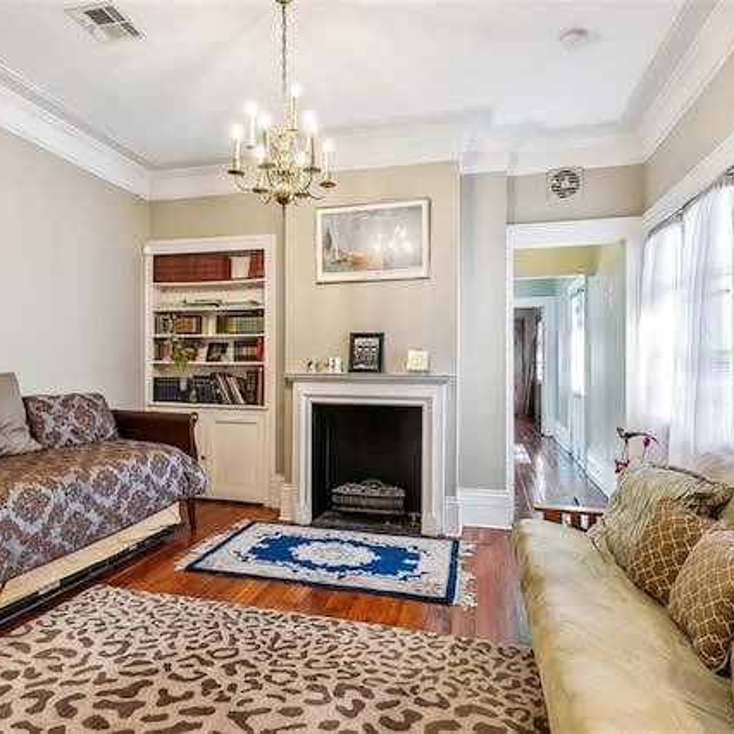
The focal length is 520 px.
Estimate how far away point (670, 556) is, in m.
1.730
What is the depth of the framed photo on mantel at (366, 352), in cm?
390.8
